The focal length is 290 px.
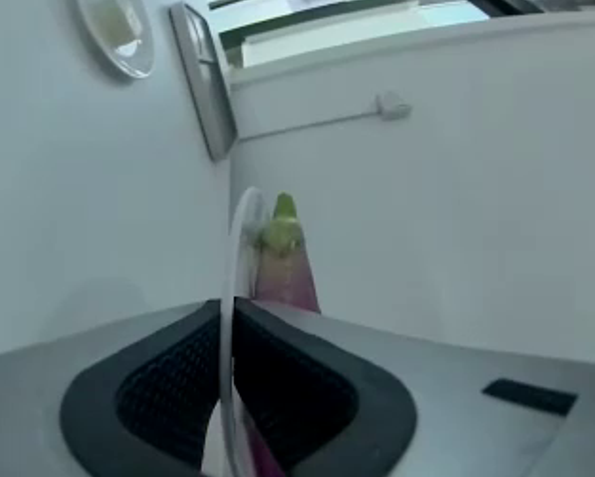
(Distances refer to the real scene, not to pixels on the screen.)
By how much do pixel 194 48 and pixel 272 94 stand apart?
0.526 meters

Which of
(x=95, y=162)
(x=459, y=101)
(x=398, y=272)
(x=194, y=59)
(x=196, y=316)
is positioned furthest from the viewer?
(x=459, y=101)

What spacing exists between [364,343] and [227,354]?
1.89 inches

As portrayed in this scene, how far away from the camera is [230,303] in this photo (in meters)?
0.105

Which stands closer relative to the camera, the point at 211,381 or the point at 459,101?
the point at 211,381

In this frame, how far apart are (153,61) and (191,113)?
15.1 cm

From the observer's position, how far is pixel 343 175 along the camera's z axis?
757 millimetres

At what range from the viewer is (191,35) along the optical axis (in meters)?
0.382

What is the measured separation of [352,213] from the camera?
0.717 metres

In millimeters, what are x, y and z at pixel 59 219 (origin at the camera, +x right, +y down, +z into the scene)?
(-147, -4, 143)

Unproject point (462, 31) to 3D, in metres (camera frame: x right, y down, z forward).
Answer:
(0.699, -0.738, 0.916)

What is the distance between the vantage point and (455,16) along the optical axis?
1.457 m

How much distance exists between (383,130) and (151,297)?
761 mm

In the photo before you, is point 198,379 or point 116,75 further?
point 116,75

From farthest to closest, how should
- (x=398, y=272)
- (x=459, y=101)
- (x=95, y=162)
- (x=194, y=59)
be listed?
(x=459, y=101) > (x=398, y=272) > (x=194, y=59) > (x=95, y=162)

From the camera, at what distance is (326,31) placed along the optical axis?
1.539 meters

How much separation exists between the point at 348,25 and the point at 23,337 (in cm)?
205.5

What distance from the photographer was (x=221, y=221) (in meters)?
0.521

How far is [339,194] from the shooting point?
0.739 meters

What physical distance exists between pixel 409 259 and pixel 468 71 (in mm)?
701

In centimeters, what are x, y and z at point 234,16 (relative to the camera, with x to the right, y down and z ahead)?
(-40.3, -169.5, 174.7)

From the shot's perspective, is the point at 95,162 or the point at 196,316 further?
the point at 95,162

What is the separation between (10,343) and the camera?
10.2 centimetres
